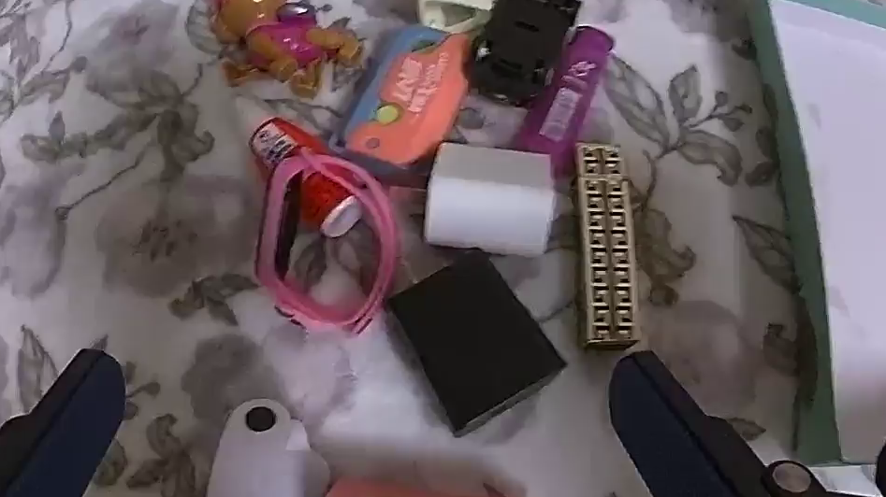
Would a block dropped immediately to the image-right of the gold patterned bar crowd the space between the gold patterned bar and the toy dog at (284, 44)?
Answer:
no
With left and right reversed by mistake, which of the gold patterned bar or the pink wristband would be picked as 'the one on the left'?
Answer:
the gold patterned bar
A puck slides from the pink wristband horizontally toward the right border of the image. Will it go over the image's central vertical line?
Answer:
yes
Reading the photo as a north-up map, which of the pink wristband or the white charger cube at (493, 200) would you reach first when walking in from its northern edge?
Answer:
the white charger cube
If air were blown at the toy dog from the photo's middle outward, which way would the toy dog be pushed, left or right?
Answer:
left
